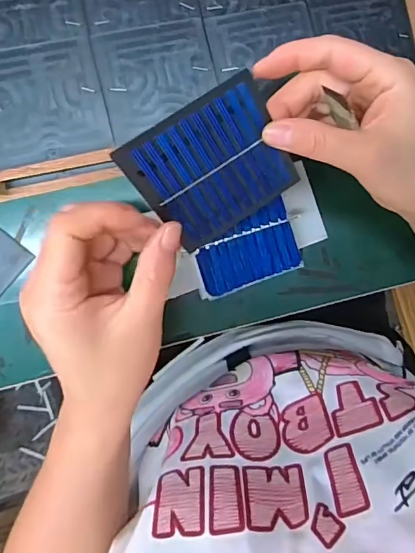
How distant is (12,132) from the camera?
0.975 feet

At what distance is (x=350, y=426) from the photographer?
0.991 ft

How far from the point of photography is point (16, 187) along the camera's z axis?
0.326 meters

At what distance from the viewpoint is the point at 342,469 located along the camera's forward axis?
291mm

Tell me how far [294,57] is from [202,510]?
0.260m

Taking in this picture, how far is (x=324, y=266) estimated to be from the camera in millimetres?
350

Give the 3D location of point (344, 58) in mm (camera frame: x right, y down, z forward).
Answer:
(72, -115, 203)

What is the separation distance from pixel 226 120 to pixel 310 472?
222 mm

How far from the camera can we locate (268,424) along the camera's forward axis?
0.331 meters

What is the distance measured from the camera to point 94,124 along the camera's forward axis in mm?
299

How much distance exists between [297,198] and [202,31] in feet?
0.473

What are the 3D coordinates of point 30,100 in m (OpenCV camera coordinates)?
(-0.118, -0.122, 0.296)

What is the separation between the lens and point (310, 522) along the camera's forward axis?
0.277 m

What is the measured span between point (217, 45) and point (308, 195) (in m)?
0.133

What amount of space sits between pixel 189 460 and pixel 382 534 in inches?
4.62

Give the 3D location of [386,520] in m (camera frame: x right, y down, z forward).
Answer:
(0.100, 0.126, 0.264)

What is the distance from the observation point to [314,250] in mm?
347
